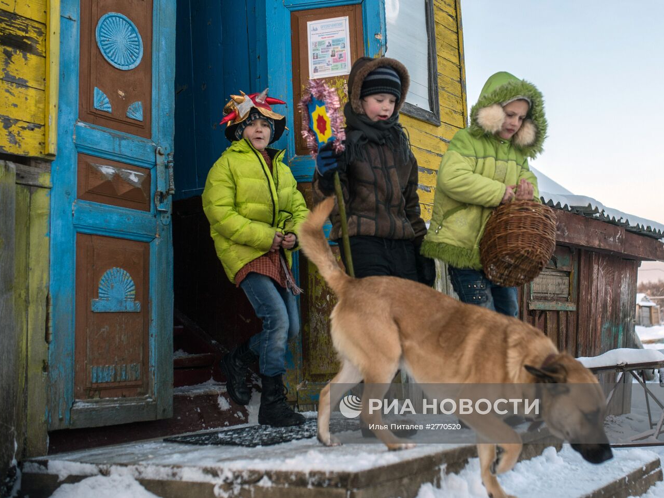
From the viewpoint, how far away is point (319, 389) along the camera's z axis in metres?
4.61

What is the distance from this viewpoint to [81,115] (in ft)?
12.7

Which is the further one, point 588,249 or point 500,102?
point 588,249

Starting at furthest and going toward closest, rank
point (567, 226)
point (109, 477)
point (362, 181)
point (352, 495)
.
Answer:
point (567, 226), point (362, 181), point (109, 477), point (352, 495)

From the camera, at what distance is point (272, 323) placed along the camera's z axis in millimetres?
3884

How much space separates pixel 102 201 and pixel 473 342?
2.48 metres

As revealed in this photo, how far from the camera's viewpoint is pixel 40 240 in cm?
352

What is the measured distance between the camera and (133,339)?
396 cm

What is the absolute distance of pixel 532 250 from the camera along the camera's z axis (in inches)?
131

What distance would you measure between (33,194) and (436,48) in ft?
15.3

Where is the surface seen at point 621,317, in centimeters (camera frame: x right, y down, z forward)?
(467, 111, 1001)

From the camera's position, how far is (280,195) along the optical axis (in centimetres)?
427

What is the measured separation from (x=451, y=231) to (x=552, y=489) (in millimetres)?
1484

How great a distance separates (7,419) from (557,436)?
271 centimetres

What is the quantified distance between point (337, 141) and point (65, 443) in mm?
2354

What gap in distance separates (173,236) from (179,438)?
259cm

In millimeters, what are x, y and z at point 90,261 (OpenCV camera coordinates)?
(-1476, 76, 3774)

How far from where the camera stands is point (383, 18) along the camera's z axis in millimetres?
5044

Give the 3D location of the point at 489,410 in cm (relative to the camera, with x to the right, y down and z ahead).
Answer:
(67, 69, 265)

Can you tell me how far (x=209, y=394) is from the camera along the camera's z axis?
14.9 feet

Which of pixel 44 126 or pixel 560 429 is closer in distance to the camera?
pixel 560 429

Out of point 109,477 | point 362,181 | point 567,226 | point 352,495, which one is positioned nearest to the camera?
point 352,495

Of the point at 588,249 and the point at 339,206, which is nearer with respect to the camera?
the point at 339,206
